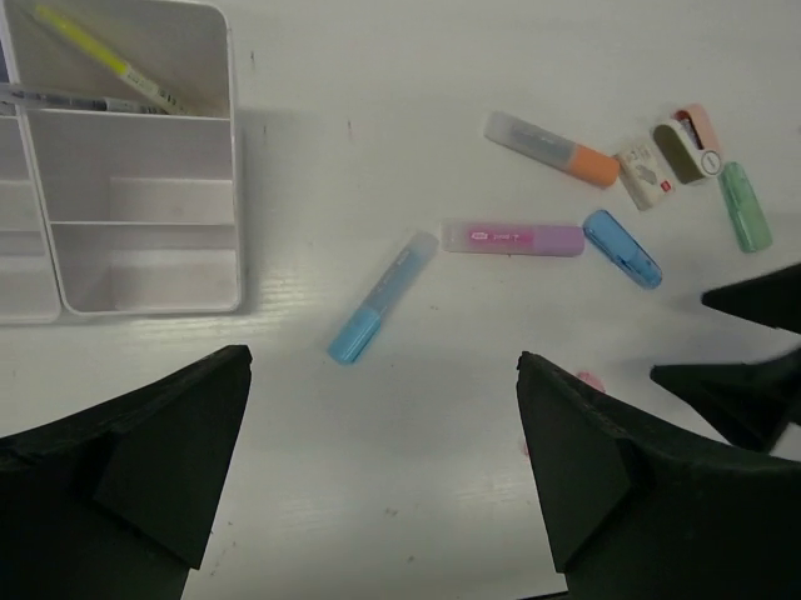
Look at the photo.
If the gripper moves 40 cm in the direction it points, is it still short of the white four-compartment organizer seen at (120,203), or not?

No

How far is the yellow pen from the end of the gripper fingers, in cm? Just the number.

22.9

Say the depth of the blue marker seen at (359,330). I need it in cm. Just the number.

35.8

